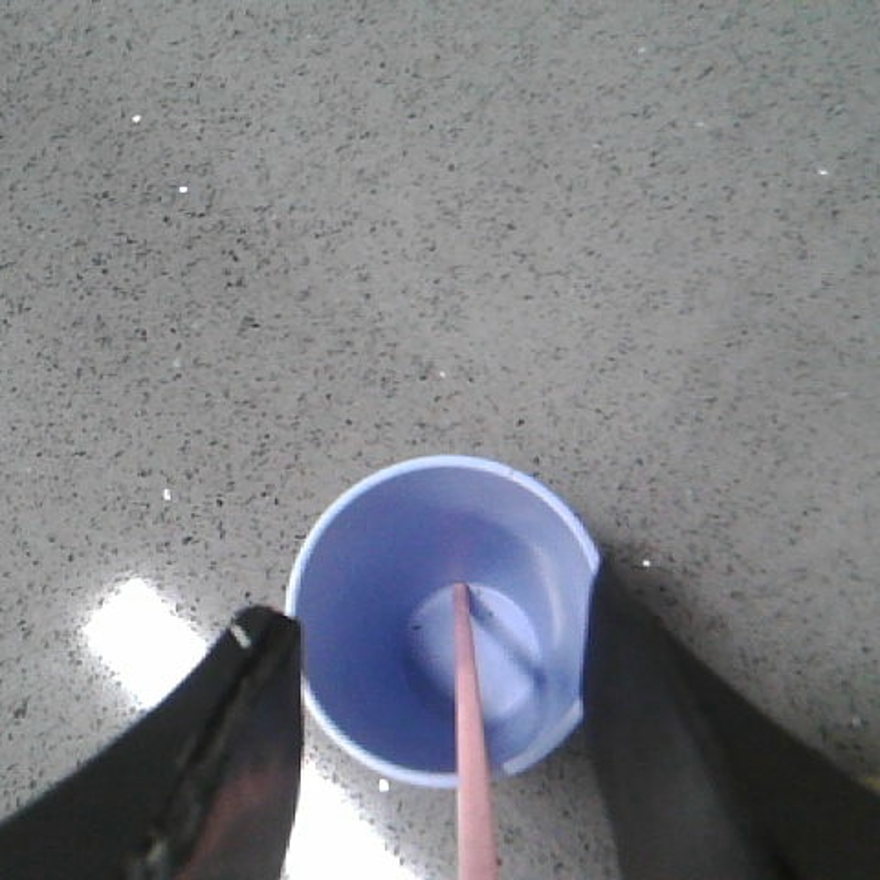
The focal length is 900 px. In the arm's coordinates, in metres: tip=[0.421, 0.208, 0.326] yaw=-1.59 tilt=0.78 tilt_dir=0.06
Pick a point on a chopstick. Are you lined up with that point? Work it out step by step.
Chopstick: at (466, 717)
Spot straight below the gripper: (475, 731)
Gap right in the image ≈ -0.002 m
Gap up in the image ≈ 0.004 m
Image right, in the arm's axes = (cos(yaw), sin(yaw)) = (cos(-1.59), sin(-1.59)) = (-0.019, -1.000)
Image up, in the arm's axes = (-sin(yaw), cos(yaw)) = (1.000, -0.019)
Move = gap right · image right + gap up · image up = -0.002 · (-0.019, -1.000) + 0.004 · (1.000, -0.019) = (0.004, 0.002) m
Goal = tip + move = (0.421, 0.208) + (0.004, 0.002) = (0.425, 0.210) m
Distance to move = √(0.004² + 0.002²) = 0.004 m
Lined up (within 0.02 m)? 0.004 < 0.02, so yes
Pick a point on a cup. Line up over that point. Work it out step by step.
Cup: at (373, 662)
Spot straight below the gripper: (475, 731)
Gap right in the image ≈ -0.032 m
Gap up in the image ≈ 0.025 m
Image right, in the arm's axes = (cos(yaw), sin(yaw)) = (cos(-1.59), sin(-1.59)) = (-0.019, -1.000)
Image up, in the arm's axes = (-sin(yaw), cos(yaw)) = (1.000, -0.019)
Move = gap right · image right + gap up · image up = -0.032 · (-0.019, -1.000) + 0.025 · (1.000, -0.019) = (0.026, 0.032) m
Goal = tip + move = (0.421, 0.208) + (0.026, 0.032) = (0.447, 0.240) m
Distance to move = √(0.026² + 0.032²) = 0.041 m
Lined up to begin with (within 0.02 m)? 0.041 ≥ 0.02, so no
